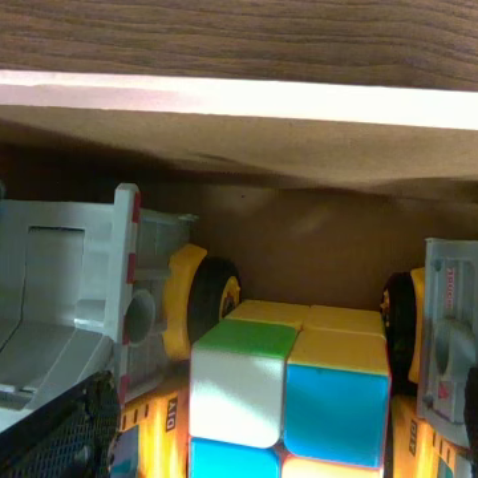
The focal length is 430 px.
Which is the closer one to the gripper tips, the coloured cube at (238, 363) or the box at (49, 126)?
the coloured cube
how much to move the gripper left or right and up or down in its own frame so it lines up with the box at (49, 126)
left: 4.9 cm and up: 5.5 cm
